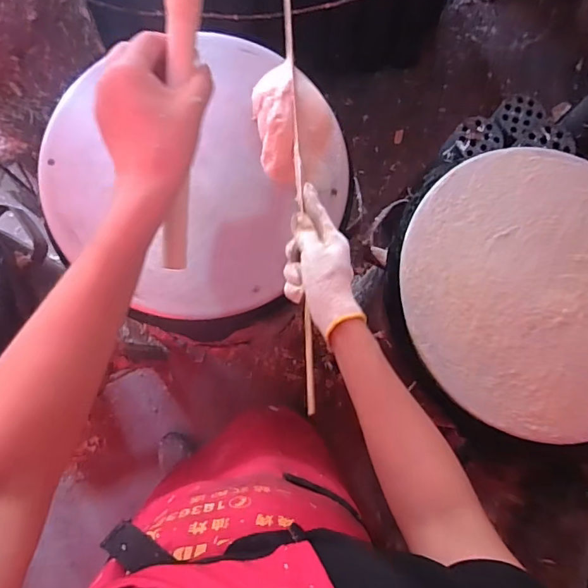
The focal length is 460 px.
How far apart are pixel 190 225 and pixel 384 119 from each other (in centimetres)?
112.6

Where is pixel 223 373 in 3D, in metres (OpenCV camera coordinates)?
(-0.213, 0.243, 1.364)

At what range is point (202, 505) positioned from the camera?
0.442 metres

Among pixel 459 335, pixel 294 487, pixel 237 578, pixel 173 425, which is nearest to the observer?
pixel 237 578

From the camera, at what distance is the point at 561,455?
2.446 ft

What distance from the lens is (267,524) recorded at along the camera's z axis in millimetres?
403

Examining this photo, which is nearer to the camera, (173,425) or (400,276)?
(400,276)

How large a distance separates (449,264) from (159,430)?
102.8 centimetres

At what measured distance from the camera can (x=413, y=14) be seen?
1.413 metres

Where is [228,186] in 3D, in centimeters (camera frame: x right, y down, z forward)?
(-8.2, -13.3, 57.9)

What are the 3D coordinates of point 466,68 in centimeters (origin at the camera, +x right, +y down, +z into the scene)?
(56.2, -73.0, 153.9)

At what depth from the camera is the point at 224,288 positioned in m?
0.561

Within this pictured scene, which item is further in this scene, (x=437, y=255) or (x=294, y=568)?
(x=437, y=255)

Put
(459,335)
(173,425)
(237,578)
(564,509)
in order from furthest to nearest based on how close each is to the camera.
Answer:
(173,425)
(564,509)
(459,335)
(237,578)

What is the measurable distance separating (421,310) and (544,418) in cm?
19.5

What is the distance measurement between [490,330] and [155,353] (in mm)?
986

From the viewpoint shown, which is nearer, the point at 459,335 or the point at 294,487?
the point at 294,487

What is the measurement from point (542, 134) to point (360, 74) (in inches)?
30.45

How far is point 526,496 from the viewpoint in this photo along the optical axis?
30.91 inches

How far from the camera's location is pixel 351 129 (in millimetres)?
1487

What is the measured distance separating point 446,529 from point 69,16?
0.901 meters

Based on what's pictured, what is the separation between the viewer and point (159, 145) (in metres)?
0.312

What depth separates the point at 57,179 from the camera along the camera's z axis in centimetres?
57.3
